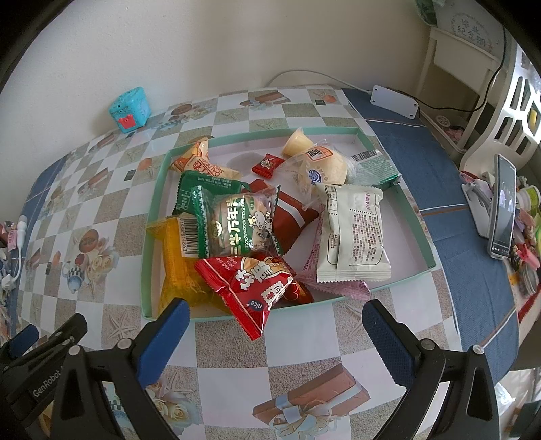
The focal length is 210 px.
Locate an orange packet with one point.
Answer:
(176, 261)

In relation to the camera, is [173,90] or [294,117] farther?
[173,90]

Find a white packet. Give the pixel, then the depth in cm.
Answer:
(353,235), 14.9 cm

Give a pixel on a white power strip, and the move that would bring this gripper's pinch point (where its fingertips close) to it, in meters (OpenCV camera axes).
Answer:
(394, 102), offset (0.283, -0.358, 0.223)

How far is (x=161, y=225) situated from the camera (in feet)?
0.630

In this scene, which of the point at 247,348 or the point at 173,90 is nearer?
the point at 247,348

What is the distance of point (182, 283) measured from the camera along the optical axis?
0.158 metres

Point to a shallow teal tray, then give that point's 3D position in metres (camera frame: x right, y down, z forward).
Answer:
(408, 208), at (0.158, -0.035, 0.206)

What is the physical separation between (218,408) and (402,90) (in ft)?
2.505

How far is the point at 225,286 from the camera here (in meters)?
0.148

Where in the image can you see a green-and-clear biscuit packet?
(237,223)

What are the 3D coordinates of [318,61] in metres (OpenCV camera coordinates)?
(0.105, -0.421, 0.355)

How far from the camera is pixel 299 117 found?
0.333 m

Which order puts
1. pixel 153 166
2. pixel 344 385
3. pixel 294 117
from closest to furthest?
pixel 344 385 → pixel 153 166 → pixel 294 117

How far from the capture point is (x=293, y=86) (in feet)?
1.296

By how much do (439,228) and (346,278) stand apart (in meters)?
0.192

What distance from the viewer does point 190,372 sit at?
15.6 cm

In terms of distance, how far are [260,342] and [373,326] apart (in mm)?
115

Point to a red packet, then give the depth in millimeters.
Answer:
[252, 288], 147 millimeters

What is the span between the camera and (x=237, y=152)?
0.933ft

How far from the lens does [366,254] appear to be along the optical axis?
0.487 feet

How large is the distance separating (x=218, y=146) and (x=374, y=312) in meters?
0.280

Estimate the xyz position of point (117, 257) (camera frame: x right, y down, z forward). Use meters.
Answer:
(-0.203, 0.025, 0.214)
